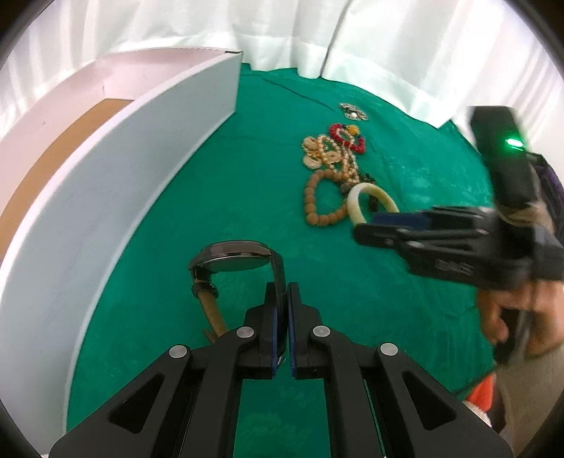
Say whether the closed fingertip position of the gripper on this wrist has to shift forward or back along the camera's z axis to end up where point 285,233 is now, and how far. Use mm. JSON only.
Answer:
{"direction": "forward", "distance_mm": 70}

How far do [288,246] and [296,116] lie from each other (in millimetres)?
233

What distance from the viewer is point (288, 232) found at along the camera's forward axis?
7.90 inches

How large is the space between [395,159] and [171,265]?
35.4 centimetres

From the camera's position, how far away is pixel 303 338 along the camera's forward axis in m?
0.08

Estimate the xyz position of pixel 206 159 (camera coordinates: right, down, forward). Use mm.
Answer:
(-83, -84, 228)

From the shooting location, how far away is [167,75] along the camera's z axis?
231 millimetres

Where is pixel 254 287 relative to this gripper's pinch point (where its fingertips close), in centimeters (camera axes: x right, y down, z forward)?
(-2.0, 0.8, 3.7)

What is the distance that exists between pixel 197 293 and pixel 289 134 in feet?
0.82

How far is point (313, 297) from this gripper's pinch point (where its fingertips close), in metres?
0.05

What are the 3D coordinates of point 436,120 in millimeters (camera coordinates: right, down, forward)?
(487, -351, 480)

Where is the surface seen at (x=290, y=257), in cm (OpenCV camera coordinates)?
(0.9, 2.1, 18.8)

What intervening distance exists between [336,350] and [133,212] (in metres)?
0.18

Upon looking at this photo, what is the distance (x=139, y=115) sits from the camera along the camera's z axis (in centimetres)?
11.5

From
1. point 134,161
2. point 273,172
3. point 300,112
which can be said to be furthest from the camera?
point 300,112

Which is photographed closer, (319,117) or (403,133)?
(319,117)

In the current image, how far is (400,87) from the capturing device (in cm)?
42.8

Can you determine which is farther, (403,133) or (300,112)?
(403,133)

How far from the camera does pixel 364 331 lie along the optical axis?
6.42 inches

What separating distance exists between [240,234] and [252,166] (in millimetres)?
89

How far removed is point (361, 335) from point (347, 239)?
95 mm

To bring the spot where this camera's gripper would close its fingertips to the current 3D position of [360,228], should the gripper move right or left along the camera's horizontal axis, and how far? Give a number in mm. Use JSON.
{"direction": "right", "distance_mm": 65}

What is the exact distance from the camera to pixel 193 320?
0.14 metres

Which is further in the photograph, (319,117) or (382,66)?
(382,66)

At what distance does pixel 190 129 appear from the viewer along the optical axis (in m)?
0.20

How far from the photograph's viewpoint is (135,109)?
10.9 cm

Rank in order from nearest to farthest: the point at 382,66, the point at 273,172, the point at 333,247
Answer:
1. the point at 333,247
2. the point at 273,172
3. the point at 382,66
